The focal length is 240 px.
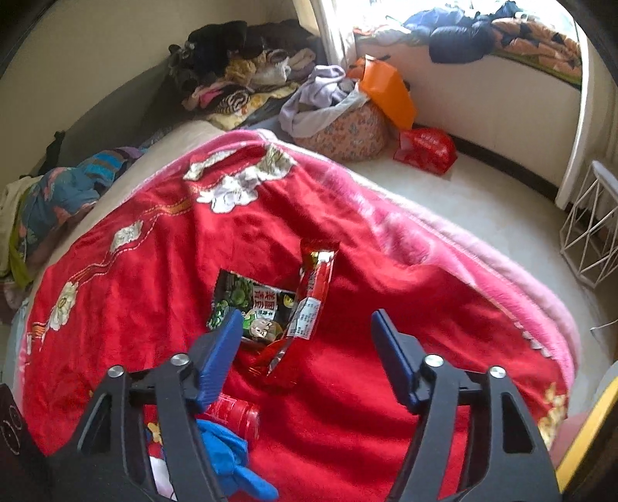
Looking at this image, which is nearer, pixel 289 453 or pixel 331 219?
pixel 289 453

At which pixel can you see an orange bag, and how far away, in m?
(390, 91), 0.952 m

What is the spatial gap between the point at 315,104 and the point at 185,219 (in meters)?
1.06

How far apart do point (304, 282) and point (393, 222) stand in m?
0.11

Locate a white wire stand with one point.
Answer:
(591, 228)

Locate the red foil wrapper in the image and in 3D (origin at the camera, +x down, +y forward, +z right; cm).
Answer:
(313, 297), at (2.9, 15.1, 0.4)

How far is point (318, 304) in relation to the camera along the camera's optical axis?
149 millimetres

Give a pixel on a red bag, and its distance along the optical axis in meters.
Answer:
(425, 149), 1.023 meters

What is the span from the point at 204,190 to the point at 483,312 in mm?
372

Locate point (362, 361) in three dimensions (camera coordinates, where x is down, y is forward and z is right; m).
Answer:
(0.074, 0.147, 0.038)

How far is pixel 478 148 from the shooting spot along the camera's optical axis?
976 mm

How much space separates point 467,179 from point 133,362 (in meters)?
1.35

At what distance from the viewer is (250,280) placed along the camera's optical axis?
0.587 feet

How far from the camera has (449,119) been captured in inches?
39.61

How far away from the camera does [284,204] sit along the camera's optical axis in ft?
0.81

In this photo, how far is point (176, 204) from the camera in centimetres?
37.0

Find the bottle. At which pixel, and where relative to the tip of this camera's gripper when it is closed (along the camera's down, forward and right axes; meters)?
(236,415), offset (0.066, -0.011, -0.046)

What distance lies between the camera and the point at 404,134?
3.544ft

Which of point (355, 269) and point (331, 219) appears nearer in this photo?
point (355, 269)

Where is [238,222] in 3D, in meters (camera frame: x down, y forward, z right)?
(-0.034, 0.252, -0.076)

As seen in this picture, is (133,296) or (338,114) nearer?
(133,296)

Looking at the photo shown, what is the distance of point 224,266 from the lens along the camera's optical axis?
0.21 m

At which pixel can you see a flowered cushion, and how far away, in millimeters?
(348, 131), 1084 millimeters
